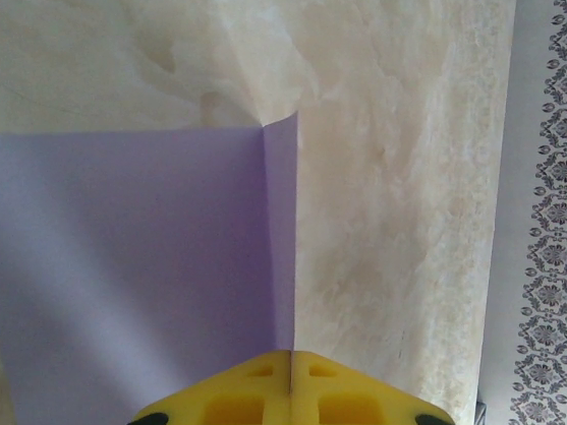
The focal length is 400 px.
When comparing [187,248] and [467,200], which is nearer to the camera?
[187,248]

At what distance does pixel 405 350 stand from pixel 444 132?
18.0 centimetres

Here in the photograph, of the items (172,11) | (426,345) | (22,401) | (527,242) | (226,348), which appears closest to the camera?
(22,401)

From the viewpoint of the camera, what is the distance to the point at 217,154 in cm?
13.8

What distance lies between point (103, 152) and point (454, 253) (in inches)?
14.30

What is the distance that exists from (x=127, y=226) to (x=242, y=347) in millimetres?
71

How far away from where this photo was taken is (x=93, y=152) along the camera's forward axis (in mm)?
105

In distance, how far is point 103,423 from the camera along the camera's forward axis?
112 mm

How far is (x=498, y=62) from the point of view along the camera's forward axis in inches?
18.65

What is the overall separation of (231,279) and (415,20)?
0.718 ft

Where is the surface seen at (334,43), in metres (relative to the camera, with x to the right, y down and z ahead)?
(0.024, -0.080, 0.191)

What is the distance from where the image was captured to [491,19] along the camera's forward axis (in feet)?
1.402

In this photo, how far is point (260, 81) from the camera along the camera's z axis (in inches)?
6.01

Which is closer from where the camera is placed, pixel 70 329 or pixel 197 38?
pixel 70 329

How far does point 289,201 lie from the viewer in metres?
0.173

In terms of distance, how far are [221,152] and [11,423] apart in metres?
0.096

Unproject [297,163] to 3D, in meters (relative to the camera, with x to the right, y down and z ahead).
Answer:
(0.006, -0.021, 0.175)

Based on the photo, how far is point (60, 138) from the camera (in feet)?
0.322

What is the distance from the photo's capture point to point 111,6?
4.16 inches

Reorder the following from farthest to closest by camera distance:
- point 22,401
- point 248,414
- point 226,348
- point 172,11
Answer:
1. point 226,348
2. point 172,11
3. point 22,401
4. point 248,414

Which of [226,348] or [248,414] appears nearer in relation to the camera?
[248,414]

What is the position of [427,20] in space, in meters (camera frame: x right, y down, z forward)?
(0.101, -0.134, 0.282)
